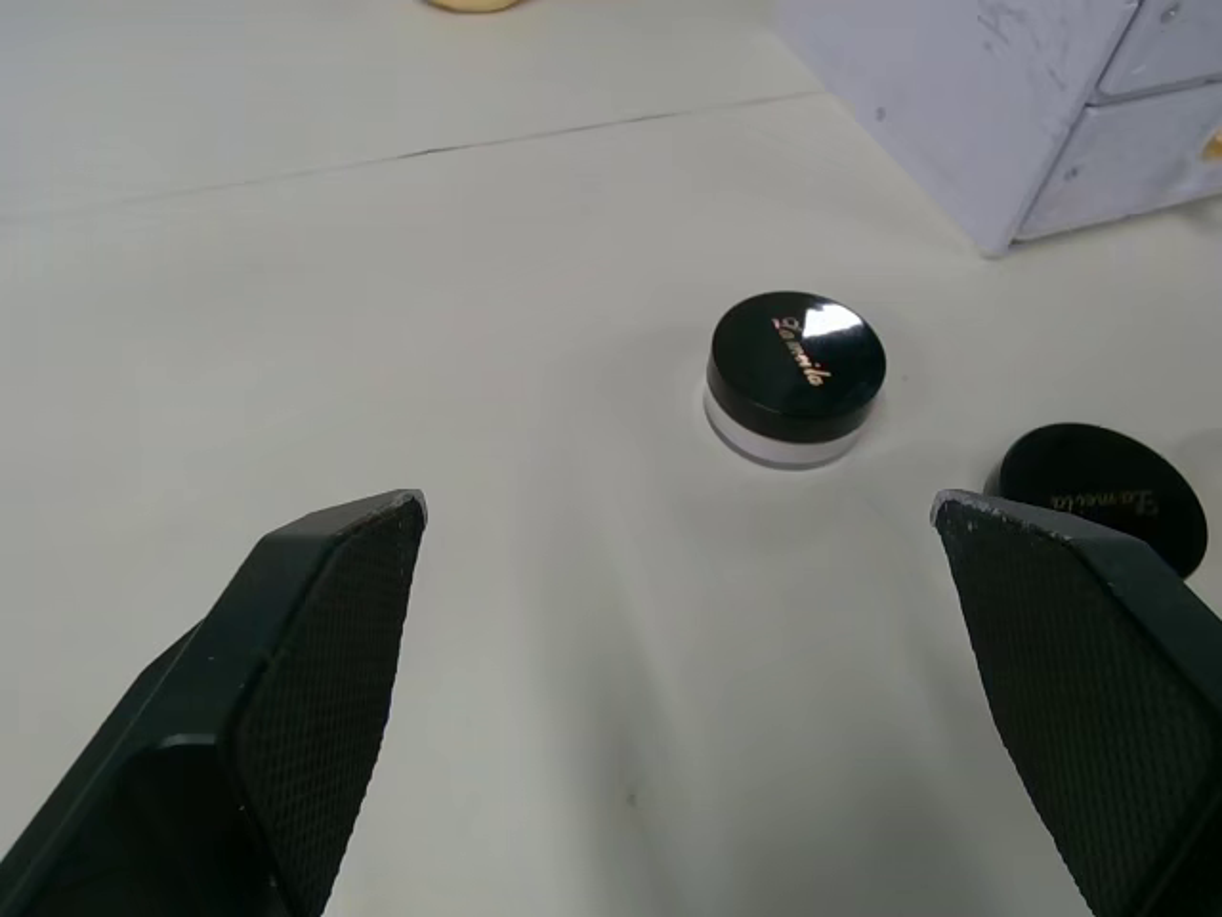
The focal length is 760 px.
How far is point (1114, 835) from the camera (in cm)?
6.6
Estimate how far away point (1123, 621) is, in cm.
6.6
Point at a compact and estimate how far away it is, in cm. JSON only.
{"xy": [795, 362], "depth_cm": 22.1}
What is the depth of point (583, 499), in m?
0.222
